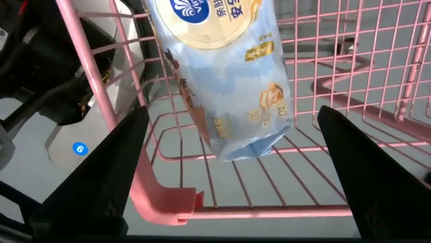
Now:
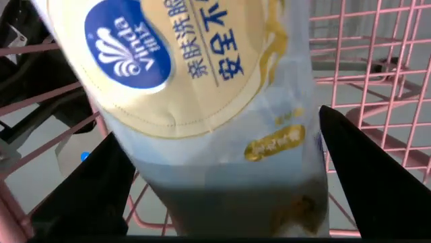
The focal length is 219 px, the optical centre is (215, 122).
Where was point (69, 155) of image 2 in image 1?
[60, 147]
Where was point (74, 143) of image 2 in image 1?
[64, 135]
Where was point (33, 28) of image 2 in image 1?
[13, 22]
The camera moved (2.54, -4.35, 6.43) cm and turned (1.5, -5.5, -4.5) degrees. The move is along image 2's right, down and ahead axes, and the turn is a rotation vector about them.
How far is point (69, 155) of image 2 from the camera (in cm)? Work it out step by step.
Match in image 1: (60, 147)
Lens distortion: small
Without the rotation = (60, 147) rotated by (-1.5, 5.5, 4.5) degrees = (88, 140)
Parallax in x = 88 - 69 = 19 px
Pixels from centre = 88 - 215 = -127 px
Depth = (focal length * move right - pixels from centre * move ahead) / parallax = (219 * 2.54 - (-127) * 6.43) / 19 = (556.26 - (-816.61)) / 19 = 1372.87 / 19 = 72.3 cm
